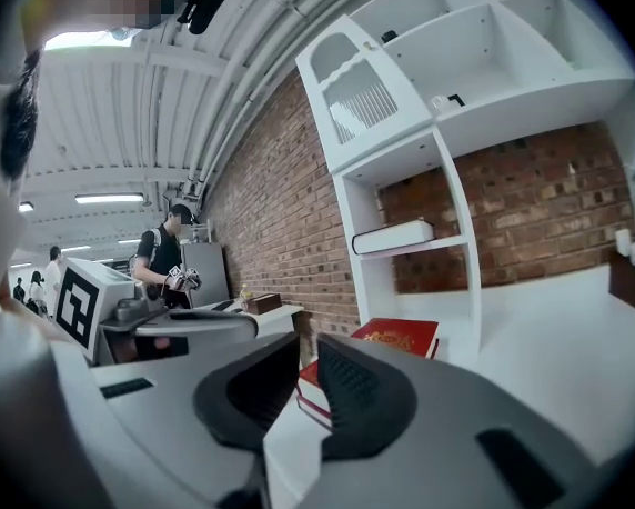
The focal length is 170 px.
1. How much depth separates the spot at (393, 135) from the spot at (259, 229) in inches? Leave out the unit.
42.8
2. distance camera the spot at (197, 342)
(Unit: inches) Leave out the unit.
4.0
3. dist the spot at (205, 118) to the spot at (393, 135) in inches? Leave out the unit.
70.2
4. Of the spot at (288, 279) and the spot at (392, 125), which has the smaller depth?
spot at (392, 125)
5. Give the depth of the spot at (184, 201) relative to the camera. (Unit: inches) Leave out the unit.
98.9
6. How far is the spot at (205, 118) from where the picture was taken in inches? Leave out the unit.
44.7
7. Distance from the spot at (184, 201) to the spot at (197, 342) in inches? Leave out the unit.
138.4
